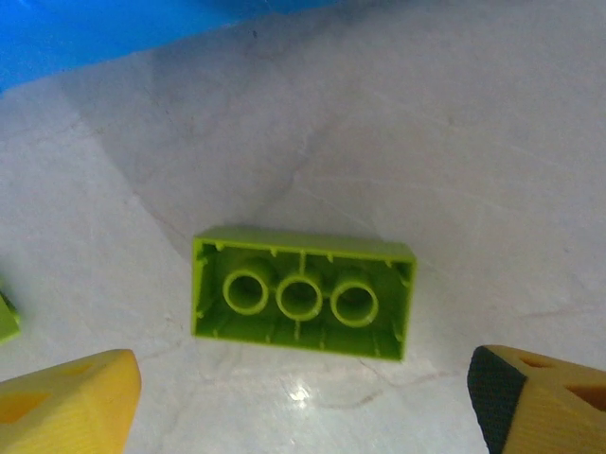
Prompt: At what distance from the camera does the upside-down green lego located at (303, 294) appear? Measure in inches. Digits only.
Response: 4.5

Prompt: At what distance from the camera does the point at (212, 200) appear? Measure in inches. Digits only.
Response: 5.0

Prompt: At what distance from the camera does the point at (426, 193) appear? Measure in inches. Digits only.
Response: 4.7

Prompt: At what distance from the camera does the point at (299, 246) appear? Measure in inches. Digits only.
Response: 4.2

Prompt: At what distance from the camera does the point at (280, 206) appear? Measure in inches. Digits only.
Response: 4.9

Prompt: At what distance from the camera does the point at (253, 138) appear? Measure in inches. Digits only.
Response: 4.8

Prompt: What's the distance from my viewpoint to the point at (433, 252)? Measure in inches. Digits only.
Response: 4.8

